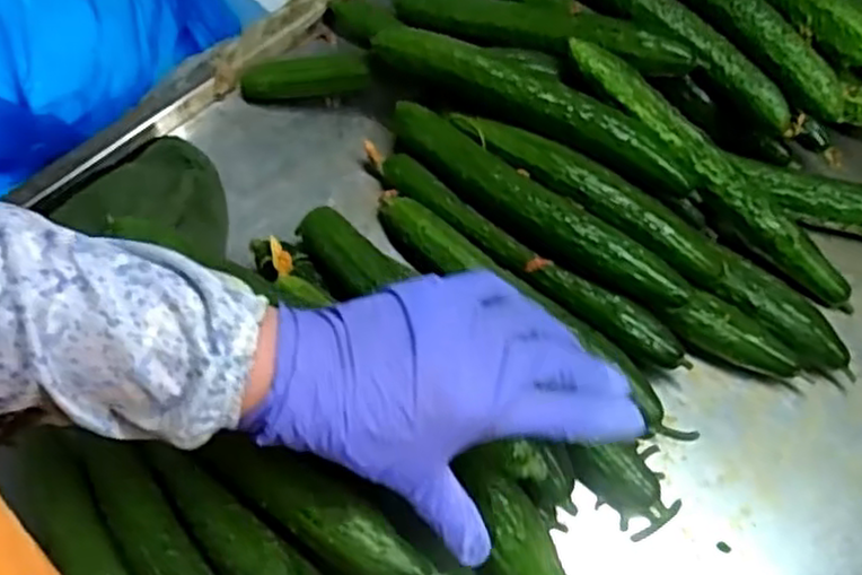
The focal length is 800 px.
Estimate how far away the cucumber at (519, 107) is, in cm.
54.3
